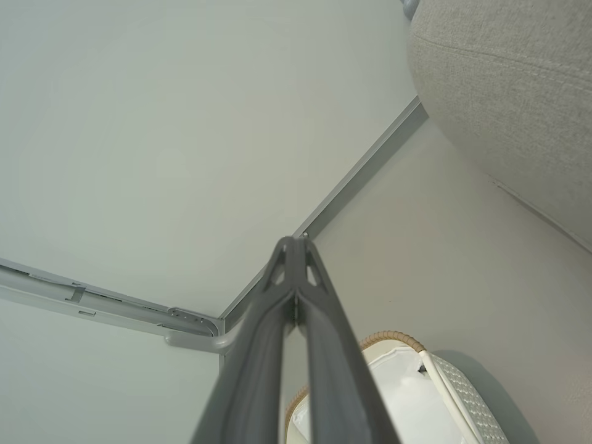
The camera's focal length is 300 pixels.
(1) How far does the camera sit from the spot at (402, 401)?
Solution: 44.3cm.
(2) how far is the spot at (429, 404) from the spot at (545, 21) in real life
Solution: 44.1cm.
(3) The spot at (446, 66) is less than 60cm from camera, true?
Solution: Yes.
